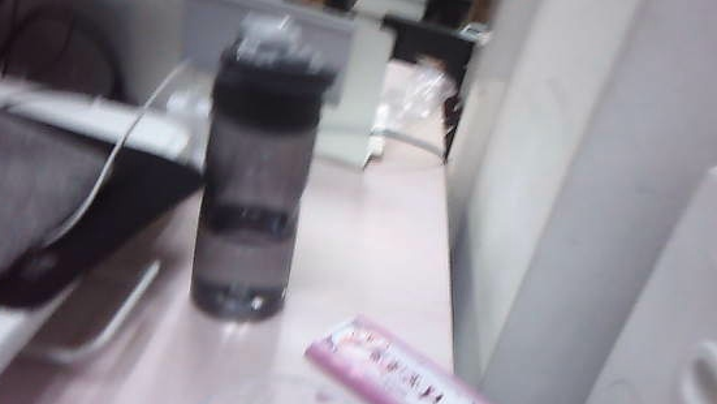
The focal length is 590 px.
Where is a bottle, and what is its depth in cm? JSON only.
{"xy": [273, 80], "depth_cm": 34.3}
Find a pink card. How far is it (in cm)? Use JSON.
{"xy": [430, 402], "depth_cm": 38.4}
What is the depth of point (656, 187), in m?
0.417
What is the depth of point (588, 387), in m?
0.479
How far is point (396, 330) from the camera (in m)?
0.445
